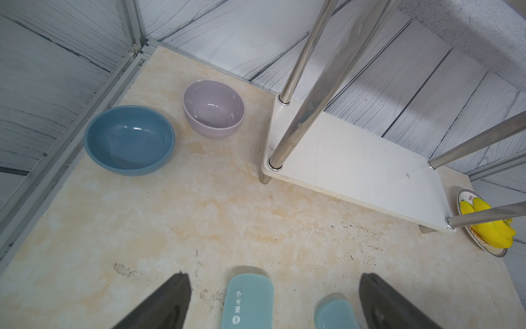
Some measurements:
Q1. Does 39 cm of forward motion undershoot the blue bowl at column 128, row 135, in terms of where the gripper's fingertips end up?
A1. nope

Q2. Please identify whether the smaller lilac bowl at column 212, row 103 or the teal case at column 249, row 299 is closer to the gripper's fingertips.
A2. teal case

Q3. Taking the teal case at column 249, row 299 as the fixed target, in which direction, right or left, must the blue bowl at column 128, row 135 travel within the frame?
A3. right

Q4. Say whether the teal case at column 249, row 299 appears up or down from the blue bowl at column 128, row 135 in the image.
A4. down

